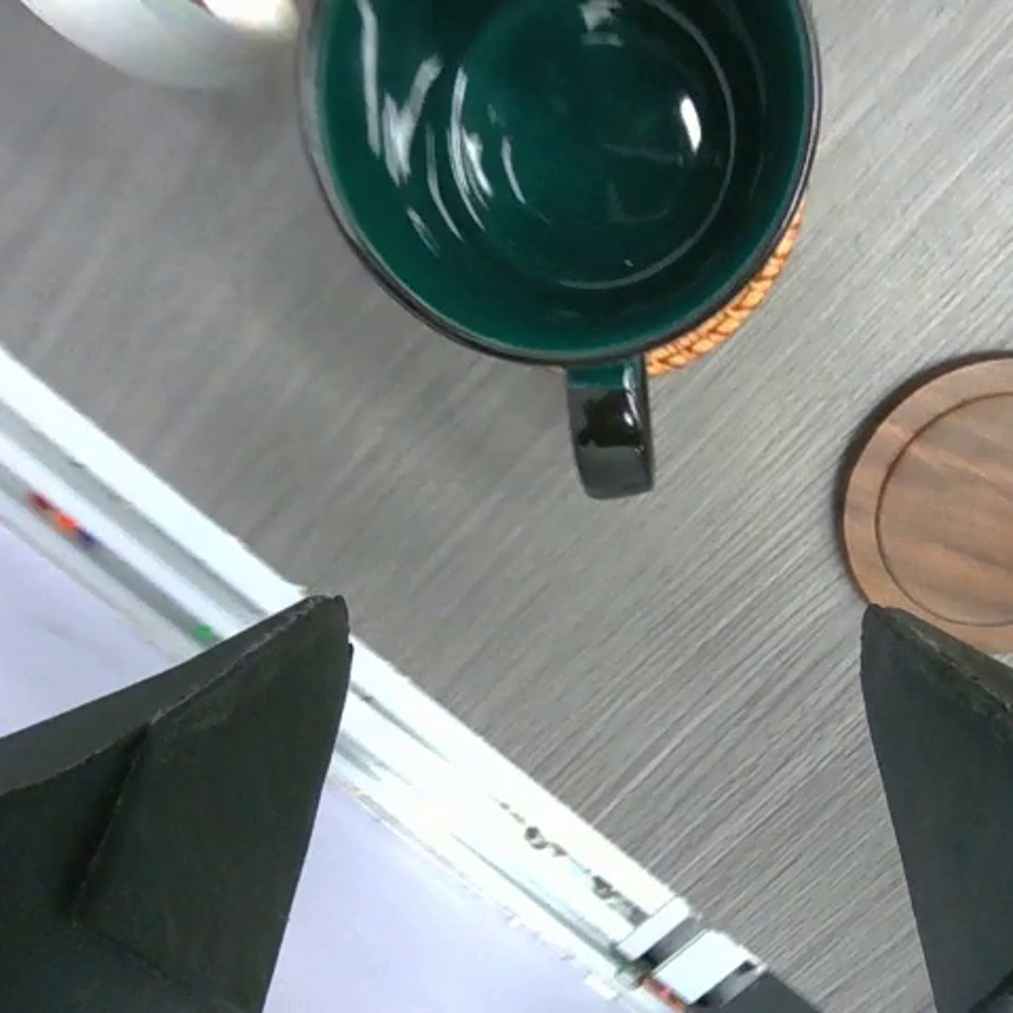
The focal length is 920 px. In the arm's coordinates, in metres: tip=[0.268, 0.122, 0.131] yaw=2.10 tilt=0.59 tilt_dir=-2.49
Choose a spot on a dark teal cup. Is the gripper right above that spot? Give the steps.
Dark teal cup: pixel (564, 142)
Spot straight below the gripper: (643, 454)
Error right in the image ≈ -0.020 m
Error up in the image ≈ 0.085 m
Image right, in the arm's axes = (cos(yaw), sin(yaw)) = (cos(2.10), sin(2.10)) = (-0.505, 0.863)
Image up, in the arm's axes = (-sin(yaw), cos(yaw)) = (-0.863, -0.505)
Move = error right × image right + error up × image up = -0.020 × (-0.505, 0.863) + 0.085 × (-0.863, -0.505) = (-0.063, -0.060) m
Goal = tip + move = (0.268, 0.122) + (-0.063, -0.060) = (0.205, 0.062) m
Distance to move = √((-0.063)² + (-0.060)²) = 0.087 m
Lined up (within 0.02 m)? 0.087 ≥ 0.02, so no
